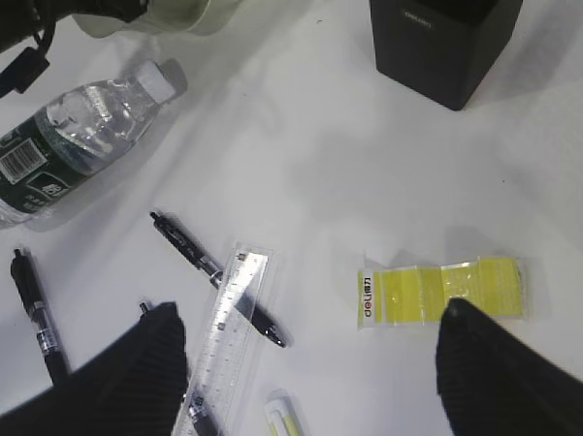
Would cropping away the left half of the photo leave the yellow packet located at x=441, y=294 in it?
yes
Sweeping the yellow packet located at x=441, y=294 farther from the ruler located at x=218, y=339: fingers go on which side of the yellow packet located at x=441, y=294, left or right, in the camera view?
left
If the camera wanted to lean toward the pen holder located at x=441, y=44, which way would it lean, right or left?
right
